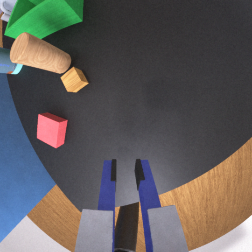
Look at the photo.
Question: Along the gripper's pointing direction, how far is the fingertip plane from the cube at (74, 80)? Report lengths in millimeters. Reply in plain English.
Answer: The fingertips would come level with the cube at (74, 80) after a forward move of 46mm.

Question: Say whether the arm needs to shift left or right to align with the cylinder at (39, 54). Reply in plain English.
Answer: Horizontally, the cylinder at (39, 54) is offset from the gripper to the left.

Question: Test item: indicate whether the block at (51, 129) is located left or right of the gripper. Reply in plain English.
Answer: To center on the block at (51, 129), the arm must translate left.

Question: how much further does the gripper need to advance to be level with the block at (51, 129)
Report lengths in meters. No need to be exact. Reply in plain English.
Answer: Projected onto the approach axis, the distance from the fingertips to the block at (51, 129) comes to 0.04m.

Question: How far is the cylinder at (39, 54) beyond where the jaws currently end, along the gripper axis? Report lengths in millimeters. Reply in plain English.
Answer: Projected onto the approach axis, the distance from the fingertips to the cylinder at (39, 54) comes to 13mm.

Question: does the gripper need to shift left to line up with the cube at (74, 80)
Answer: Yes

